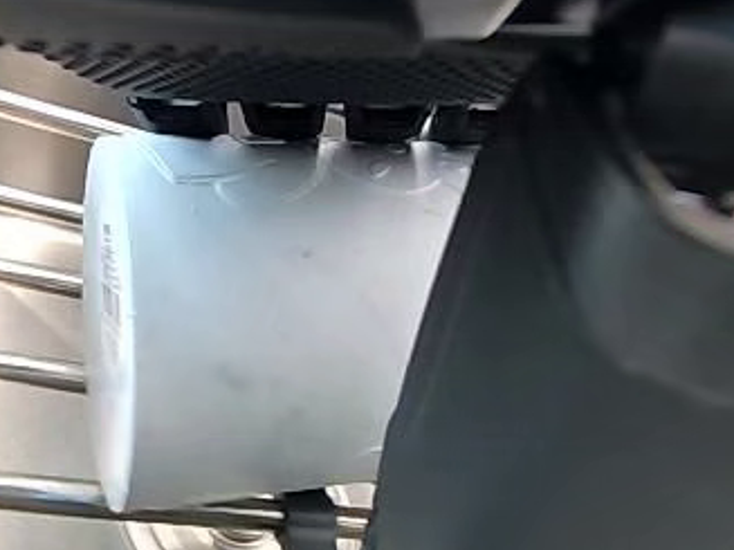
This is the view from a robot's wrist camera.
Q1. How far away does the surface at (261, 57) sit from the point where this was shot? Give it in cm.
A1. 6.2 cm

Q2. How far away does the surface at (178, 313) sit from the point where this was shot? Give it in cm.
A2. 8.8 cm

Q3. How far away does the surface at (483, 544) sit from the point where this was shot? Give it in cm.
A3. 6.4 cm

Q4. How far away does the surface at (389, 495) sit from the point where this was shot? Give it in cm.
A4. 7.7 cm

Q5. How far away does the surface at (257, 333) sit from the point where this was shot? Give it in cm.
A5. 9.1 cm

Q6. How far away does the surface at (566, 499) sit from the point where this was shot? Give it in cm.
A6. 5.7 cm

